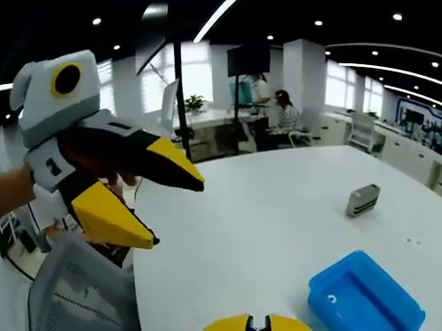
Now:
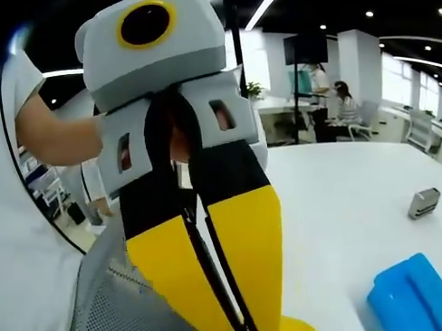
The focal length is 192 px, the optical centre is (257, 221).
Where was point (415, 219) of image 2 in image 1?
[354, 216]
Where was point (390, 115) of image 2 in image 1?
[332, 119]
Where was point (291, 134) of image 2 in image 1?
[231, 145]
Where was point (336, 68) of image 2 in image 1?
[280, 77]
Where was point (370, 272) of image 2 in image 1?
[307, 275]
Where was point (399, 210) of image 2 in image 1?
[336, 210]
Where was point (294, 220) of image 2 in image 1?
[227, 231]
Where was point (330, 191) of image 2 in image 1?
[263, 199]
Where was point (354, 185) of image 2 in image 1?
[288, 191]
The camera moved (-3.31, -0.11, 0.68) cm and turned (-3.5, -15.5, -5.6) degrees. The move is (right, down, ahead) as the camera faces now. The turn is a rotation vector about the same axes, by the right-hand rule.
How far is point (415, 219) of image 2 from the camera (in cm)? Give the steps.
Same point in image 1: (354, 216)
Lens distortion: too large to triangulate
Depth ≈ 35.5 cm
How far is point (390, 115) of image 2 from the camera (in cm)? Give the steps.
Same point in image 1: (332, 119)
Lens distortion: too large to triangulate
Depth ≈ 218.0 cm
